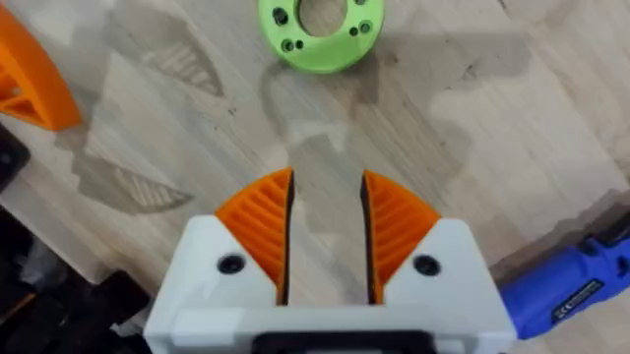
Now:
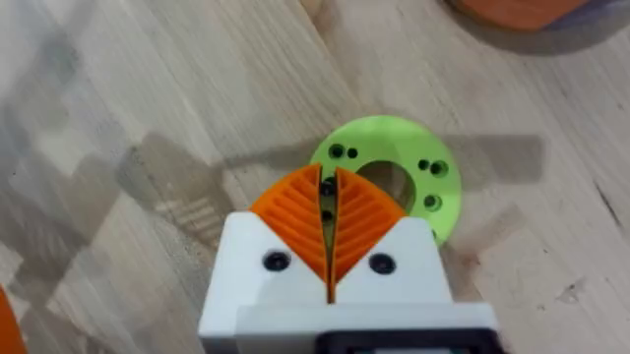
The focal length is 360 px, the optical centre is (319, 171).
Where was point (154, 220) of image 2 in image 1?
[143, 71]
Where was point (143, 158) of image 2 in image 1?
[119, 21]
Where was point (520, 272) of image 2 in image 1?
[429, 63]
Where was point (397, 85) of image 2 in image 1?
out of view
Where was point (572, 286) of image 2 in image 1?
[470, 66]
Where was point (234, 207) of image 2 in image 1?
[201, 49]
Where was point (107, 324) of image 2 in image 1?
[132, 156]
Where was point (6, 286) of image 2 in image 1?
[52, 142]
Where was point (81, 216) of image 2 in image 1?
[87, 78]
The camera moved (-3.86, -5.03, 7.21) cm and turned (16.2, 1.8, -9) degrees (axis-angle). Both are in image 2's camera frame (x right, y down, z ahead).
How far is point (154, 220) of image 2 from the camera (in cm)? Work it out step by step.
In image 1: (143, 71)
Lens distortion: small
Corrected for the turn = (143, 71) rotated by (-16.2, -1.8, 9) degrees = (147, 148)
Disparity in y = 148 - 220 = -72 px
Pixels from centre = 148 - 171 = -23 px
Depth = (focal length × move down - pixels from centre × move ahead) / disparity = (360 × (-5.03) - (-23) × 7.21) / (-72) = (-1810.8 - (-165.83)) / (-72) = -1644.97 / (-72) = 22.8 cm
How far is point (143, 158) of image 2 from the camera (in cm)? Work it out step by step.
In image 1: (119, 21)
Lens distortion: small
Corrected for the turn = (119, 21) rotated by (-16.2, -1.8, 9) degrees = (138, 101)
Disparity in y = 101 - 158 = -57 px
Pixels from centre = 101 - 171 = -70 px
Depth = (focal length × move down - pixels from centre × move ahead) / disparity = (360 × (-5.03) - (-70) × 7.21) / (-57) = (-1810.8 - (-504.7)) / (-57) = -1306.1 / (-57) = 22.9 cm
